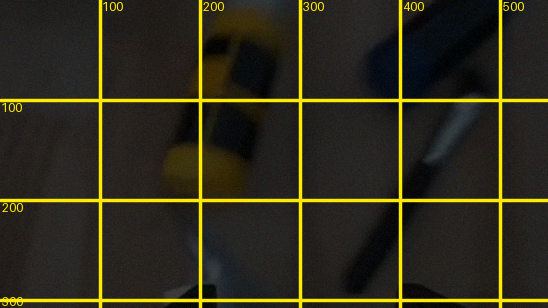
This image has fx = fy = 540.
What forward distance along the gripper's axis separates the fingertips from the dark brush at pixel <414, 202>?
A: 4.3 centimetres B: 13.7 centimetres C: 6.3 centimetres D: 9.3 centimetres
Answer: B
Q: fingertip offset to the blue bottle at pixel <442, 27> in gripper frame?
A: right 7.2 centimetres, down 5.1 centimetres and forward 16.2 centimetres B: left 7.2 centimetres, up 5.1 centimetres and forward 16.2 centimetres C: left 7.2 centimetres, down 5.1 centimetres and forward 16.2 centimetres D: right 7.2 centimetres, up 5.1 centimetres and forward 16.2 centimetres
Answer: D
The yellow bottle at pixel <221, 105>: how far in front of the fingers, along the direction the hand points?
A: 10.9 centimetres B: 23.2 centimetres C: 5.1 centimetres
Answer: A
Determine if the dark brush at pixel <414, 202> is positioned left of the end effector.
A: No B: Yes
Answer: A
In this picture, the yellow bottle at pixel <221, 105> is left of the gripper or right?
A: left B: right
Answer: A
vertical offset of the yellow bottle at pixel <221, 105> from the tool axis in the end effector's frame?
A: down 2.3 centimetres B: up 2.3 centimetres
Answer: B
